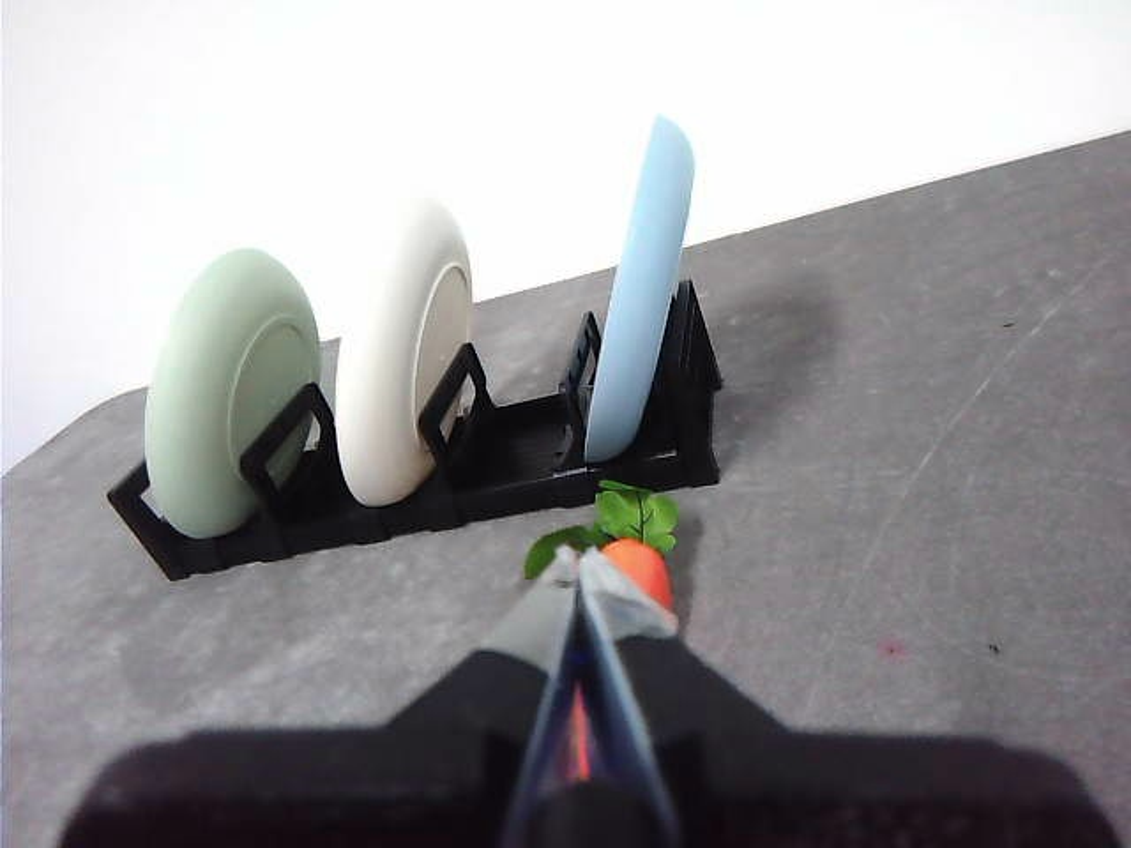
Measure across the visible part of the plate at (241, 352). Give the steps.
Actual size ≈ 17.1 cm
Opposite edges: (164, 514), (283, 268)
Size in the image = √((283 − 164)² + (514 − 268)²) = 273 px
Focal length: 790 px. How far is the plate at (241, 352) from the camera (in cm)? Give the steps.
Distance from the camera = focal length × actual size / size in the image = 790 × 17.1 / 273 = 49.5 cm
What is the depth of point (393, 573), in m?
0.481
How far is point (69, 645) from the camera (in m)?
0.536
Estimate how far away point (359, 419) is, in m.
0.426
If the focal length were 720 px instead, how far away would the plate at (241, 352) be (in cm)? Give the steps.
Distance from the camera = focal length × actual size / size in the image = 720 × 17.1 / 273 = 45.1 cm
